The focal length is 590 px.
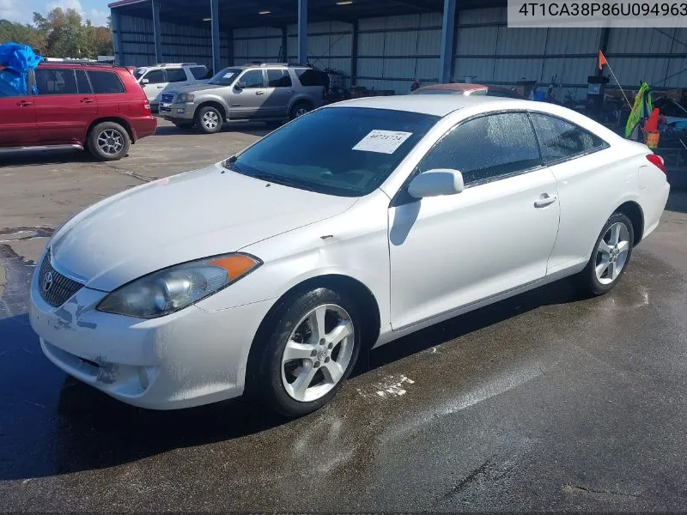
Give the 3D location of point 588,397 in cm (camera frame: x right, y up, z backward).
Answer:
(138, -79, -332)

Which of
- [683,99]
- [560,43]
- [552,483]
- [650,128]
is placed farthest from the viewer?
[560,43]

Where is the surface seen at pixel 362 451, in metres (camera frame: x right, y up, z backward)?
(0.09, -0.92, -2.80)

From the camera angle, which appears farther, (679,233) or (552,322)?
(679,233)

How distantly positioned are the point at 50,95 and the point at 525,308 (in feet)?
29.4

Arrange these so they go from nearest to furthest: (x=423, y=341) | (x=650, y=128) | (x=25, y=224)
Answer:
(x=423, y=341) → (x=25, y=224) → (x=650, y=128)

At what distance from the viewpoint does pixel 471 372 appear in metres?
3.57

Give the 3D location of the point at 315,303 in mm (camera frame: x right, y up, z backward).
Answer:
(-135, -223, -2872)

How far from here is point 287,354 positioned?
2860mm

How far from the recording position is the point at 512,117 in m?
4.00

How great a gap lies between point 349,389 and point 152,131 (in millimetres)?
9568

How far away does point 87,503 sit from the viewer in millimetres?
2412

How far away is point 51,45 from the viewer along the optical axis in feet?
226

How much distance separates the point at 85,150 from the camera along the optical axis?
36.4ft

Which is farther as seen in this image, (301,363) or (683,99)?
(683,99)

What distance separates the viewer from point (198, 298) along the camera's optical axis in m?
2.58

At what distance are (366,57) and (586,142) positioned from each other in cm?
2590

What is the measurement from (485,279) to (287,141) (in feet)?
5.31

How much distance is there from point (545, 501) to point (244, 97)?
51.3 feet

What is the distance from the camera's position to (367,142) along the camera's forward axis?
3.64 metres

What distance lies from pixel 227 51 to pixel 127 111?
97.2 ft

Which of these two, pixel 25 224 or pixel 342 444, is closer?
pixel 342 444

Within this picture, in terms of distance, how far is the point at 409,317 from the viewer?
334 centimetres
